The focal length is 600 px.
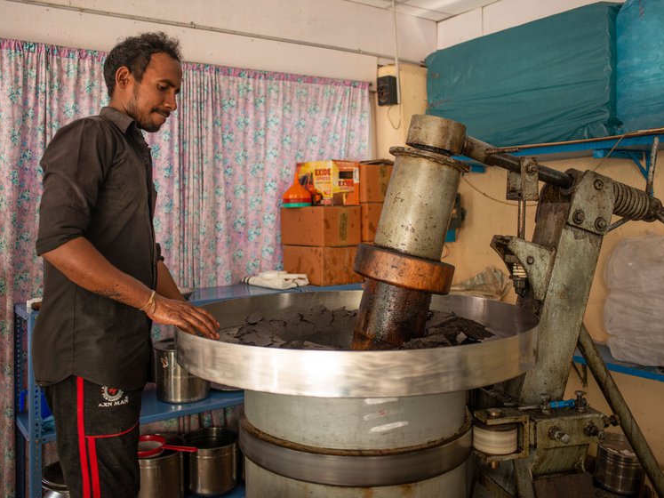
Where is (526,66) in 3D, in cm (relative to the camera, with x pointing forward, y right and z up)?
(352, 114, 107)

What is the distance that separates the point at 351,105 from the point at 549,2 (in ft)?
4.91

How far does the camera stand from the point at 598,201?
1.56m

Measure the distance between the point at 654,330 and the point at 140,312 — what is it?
234 cm

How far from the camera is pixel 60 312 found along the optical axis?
1.74m

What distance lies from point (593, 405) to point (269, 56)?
3.14m

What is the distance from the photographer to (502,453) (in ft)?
4.65

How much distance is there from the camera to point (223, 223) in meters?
3.97

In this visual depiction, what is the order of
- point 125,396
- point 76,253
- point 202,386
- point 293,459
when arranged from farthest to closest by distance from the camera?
point 202,386, point 125,396, point 76,253, point 293,459

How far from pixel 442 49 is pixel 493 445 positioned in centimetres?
362

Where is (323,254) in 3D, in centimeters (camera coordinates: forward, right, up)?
(387, -6, -4)

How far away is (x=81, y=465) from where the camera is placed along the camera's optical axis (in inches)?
69.5

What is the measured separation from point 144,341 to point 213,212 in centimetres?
217

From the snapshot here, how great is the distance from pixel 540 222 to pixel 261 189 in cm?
272

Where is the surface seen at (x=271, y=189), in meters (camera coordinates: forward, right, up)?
(4.18, -0.42, 0.41)

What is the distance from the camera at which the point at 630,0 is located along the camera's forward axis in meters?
2.95

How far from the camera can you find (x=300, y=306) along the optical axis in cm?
190

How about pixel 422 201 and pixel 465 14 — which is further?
pixel 465 14

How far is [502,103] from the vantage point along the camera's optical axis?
3.67 meters

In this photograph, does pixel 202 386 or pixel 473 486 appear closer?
pixel 473 486

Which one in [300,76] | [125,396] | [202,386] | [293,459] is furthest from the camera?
[300,76]

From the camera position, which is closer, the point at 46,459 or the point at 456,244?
the point at 46,459

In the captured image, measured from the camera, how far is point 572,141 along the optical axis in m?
3.13
